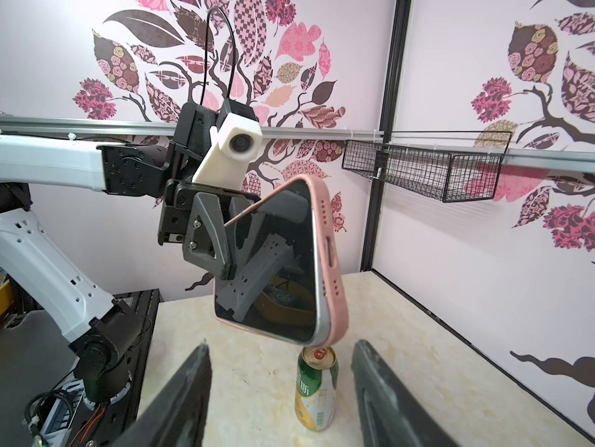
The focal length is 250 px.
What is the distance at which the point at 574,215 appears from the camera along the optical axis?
19.41 inches

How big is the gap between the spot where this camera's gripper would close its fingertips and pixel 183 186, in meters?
0.18

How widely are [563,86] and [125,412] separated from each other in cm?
93.4

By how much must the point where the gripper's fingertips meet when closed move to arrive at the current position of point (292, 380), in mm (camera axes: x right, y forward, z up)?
(-4, 401, -237)

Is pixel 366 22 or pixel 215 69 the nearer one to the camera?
pixel 215 69

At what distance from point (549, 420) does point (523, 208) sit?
0.36m

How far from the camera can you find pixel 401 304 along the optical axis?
76.3 centimetres

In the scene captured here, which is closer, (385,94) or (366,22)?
(366,22)

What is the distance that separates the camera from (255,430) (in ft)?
1.35

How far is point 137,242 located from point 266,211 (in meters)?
0.68

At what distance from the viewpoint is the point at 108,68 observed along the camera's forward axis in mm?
536

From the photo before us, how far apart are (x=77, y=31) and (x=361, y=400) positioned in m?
0.79

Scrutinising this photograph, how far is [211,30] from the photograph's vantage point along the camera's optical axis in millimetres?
594

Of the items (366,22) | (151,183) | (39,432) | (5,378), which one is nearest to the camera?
(151,183)

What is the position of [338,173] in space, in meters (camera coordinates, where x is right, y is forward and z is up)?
(0.136, 0.854, 0.162)

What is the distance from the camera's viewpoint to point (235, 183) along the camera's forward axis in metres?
0.26

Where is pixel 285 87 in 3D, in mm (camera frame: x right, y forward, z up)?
(-37, 704, 367)

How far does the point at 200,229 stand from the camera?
23.0 cm

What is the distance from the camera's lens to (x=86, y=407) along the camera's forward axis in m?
0.41

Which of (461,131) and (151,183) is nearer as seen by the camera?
(151,183)

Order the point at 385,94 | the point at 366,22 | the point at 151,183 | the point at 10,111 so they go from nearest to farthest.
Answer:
1. the point at 151,183
2. the point at 10,111
3. the point at 366,22
4. the point at 385,94

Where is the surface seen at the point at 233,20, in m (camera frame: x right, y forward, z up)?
(-0.165, 0.606, 0.485)

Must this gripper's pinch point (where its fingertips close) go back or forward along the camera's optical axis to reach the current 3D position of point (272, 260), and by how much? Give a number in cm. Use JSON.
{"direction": "forward", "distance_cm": 4.6}

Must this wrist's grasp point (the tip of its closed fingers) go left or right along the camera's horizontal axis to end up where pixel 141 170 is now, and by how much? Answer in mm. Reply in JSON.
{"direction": "left", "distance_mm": 183}

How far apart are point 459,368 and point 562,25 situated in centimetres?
64.5

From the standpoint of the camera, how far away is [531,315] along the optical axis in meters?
0.56

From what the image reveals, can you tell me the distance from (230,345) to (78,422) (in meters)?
0.26
